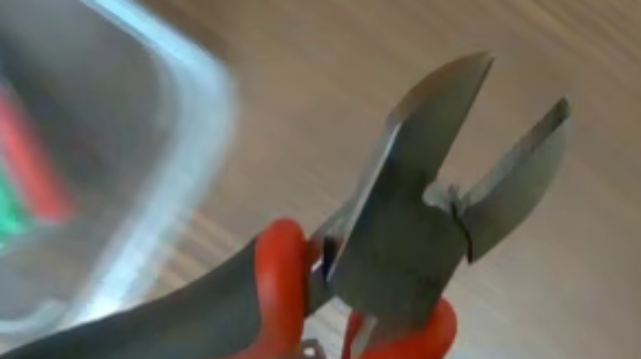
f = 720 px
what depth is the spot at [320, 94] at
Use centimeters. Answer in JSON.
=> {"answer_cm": 29.2}
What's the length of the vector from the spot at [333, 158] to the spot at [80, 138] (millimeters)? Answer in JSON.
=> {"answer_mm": 103}
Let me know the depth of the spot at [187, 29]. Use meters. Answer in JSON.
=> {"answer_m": 0.287}
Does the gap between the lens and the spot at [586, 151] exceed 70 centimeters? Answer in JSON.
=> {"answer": false}
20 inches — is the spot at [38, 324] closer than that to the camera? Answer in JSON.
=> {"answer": true}
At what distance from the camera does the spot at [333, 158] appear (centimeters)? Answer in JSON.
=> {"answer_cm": 29.8}
